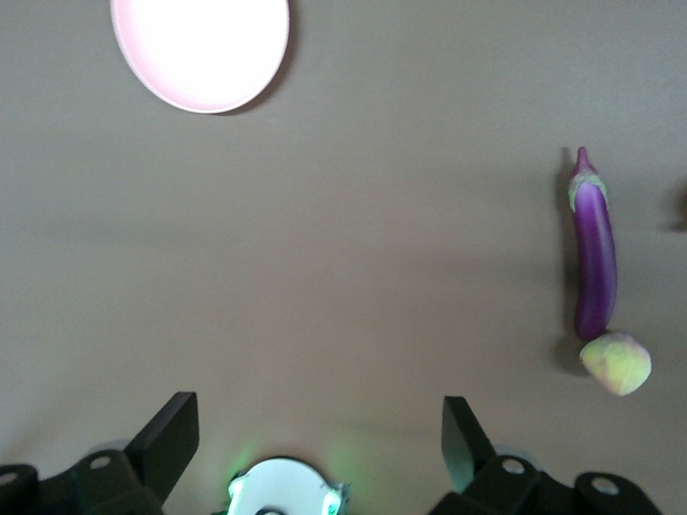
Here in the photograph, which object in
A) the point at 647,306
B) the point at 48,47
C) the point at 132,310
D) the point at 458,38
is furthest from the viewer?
the point at 132,310

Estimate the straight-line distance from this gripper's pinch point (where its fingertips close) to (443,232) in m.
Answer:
0.405

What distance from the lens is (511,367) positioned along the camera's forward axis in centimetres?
58.6

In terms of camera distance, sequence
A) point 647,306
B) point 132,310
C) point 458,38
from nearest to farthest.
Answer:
point 458,38, point 647,306, point 132,310

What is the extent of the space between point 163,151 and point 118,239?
145mm

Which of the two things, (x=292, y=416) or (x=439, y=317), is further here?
(x=292, y=416)

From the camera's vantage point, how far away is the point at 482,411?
613 millimetres

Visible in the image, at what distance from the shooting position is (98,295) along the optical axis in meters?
0.607

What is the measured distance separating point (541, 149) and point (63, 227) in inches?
25.13

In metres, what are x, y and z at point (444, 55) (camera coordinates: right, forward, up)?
(0.111, 0.467, 0.234)

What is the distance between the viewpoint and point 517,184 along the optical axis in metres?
0.506

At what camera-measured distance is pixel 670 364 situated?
56.5 cm

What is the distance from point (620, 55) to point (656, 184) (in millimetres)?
156

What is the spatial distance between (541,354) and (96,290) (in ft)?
2.115

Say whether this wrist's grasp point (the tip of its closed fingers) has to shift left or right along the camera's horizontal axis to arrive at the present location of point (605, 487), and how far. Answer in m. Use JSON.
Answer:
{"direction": "right", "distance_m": 0.069}

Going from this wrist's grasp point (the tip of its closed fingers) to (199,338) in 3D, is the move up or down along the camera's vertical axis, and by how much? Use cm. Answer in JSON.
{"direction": "down", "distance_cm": 5.1}

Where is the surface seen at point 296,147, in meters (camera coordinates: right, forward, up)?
(-0.062, 0.514, 0.142)

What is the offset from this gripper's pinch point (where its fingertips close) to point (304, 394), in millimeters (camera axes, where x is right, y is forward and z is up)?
(-54, 467, -139)

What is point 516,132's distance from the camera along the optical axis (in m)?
0.487

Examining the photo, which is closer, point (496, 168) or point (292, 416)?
point (496, 168)

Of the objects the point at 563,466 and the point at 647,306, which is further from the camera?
the point at 563,466

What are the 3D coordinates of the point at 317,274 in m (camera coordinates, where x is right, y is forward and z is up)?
(-0.040, 0.566, -0.016)

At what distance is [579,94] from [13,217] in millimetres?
750

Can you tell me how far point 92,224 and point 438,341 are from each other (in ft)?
1.663

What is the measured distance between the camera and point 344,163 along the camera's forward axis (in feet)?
1.692

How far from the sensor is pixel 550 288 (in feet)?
1.788

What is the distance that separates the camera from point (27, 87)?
0.517 metres
